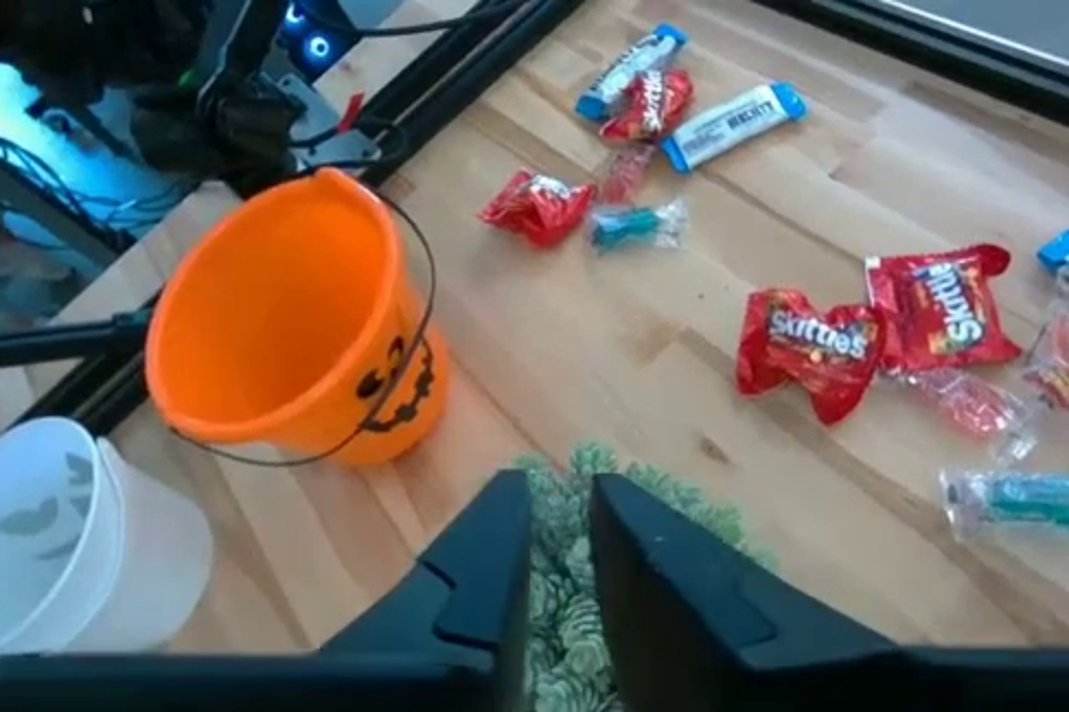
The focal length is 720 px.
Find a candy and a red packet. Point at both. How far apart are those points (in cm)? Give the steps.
Candy: pixel (807, 347), depth ≈ 37.8 cm
Red packet: pixel (539, 209), depth ≈ 49.5 cm
Difference in the image plane ≈ 17.1 cm
Depth difference = 49.5 - 37.8 = 11.7 cm
Distance = √(difference in the image plane² + depth difference²) = √(17.1² + 11.7²) = 20.7 cm
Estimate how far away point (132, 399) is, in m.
0.604
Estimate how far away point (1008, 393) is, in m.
0.354
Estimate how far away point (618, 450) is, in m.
0.423
